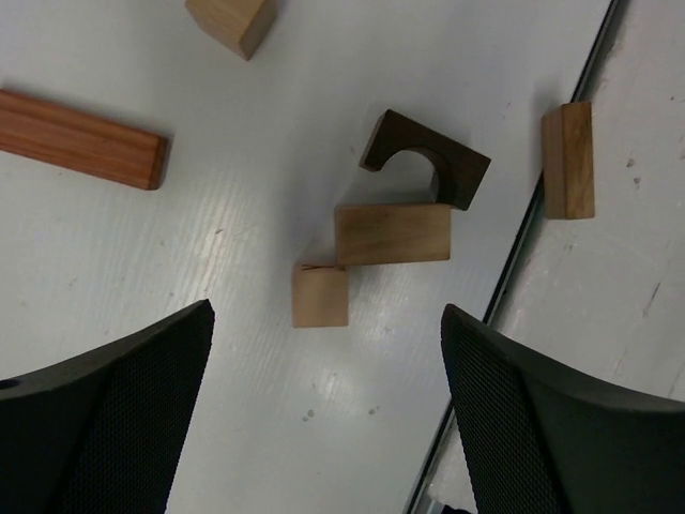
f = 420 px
Q: Say whether the brown wood block at pixel (44, 131) is less than 10 cm from the pincer tips. Answer in JSON.
A: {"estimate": false}
